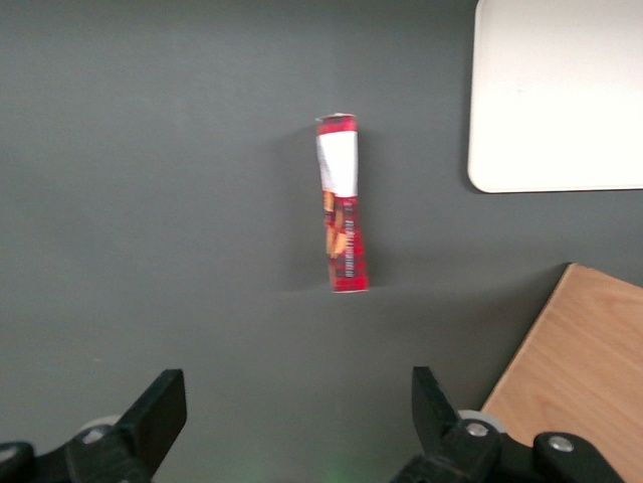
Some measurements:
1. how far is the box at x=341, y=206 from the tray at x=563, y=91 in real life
35.3 centimetres.
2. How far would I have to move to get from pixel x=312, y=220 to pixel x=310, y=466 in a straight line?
42.4 centimetres.
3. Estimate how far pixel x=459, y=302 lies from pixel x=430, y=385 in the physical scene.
49.8 centimetres.
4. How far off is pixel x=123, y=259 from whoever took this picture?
57.5 centimetres.
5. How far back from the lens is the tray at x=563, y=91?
52.5 centimetres.
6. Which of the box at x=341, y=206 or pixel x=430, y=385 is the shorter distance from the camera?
Pixel x=430, y=385.
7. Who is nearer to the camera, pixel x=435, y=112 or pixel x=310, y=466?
Pixel x=435, y=112.
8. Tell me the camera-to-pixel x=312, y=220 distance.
56.5 centimetres.
